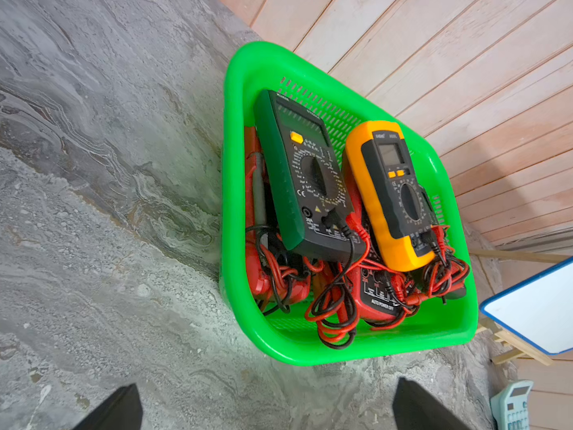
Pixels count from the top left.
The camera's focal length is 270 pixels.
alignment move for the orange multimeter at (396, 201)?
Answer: 12.0 cm right and 0.4 cm up.
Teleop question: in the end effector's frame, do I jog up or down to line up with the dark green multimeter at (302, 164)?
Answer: It's up.
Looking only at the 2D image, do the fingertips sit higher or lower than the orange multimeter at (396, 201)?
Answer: In the 2D image, the fingertips appear lower than the orange multimeter at (396, 201).
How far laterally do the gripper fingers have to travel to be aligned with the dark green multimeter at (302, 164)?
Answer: Around 3.1 cm right.
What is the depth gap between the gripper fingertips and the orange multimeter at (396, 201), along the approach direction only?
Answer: 17.8 cm ahead.
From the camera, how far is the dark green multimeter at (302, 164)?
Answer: Roughly 23.7 cm.
